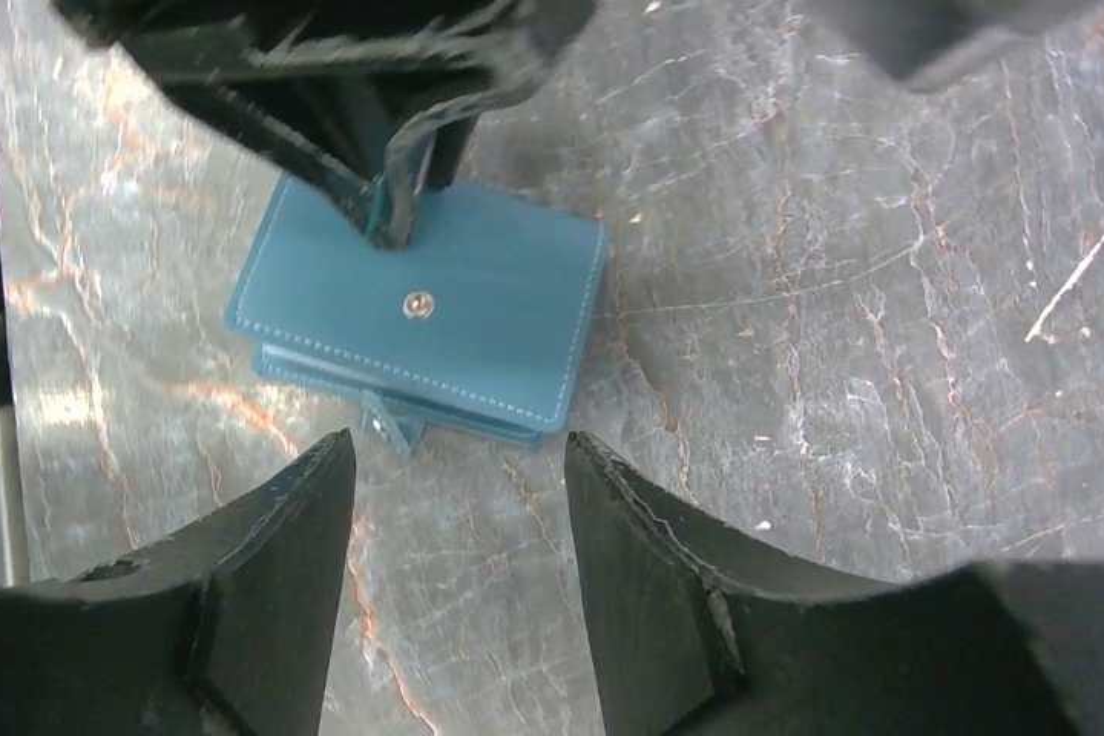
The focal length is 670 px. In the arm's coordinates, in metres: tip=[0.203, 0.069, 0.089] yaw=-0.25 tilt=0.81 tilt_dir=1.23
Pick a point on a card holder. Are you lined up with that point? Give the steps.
Card holder: pixel (433, 305)
Where the gripper would land if lowered straight down: (444, 412)
Error right in the picture ≈ -0.003 m
Error up in the picture ≈ 0.031 m
Picture right, in the arm's axes = (cos(yaw), sin(yaw)) = (cos(-0.25), sin(-0.25)) = (0.969, -0.247)
Picture up, in the arm's axes = (-sin(yaw), cos(yaw)) = (0.247, 0.969)
Move = error right × picture right + error up × picture up = -0.003 × (0.969, -0.247) + 0.031 × (0.247, 0.969) = (0.005, 0.031) m
New position = tip + move = (0.203, 0.069) + (0.005, 0.031) = (0.208, 0.100) m
Distance to move = √(0.005² + 0.031²) = 0.031 m
Lined up (within 0.02 m)? 0.031 ≥ 0.02, so no
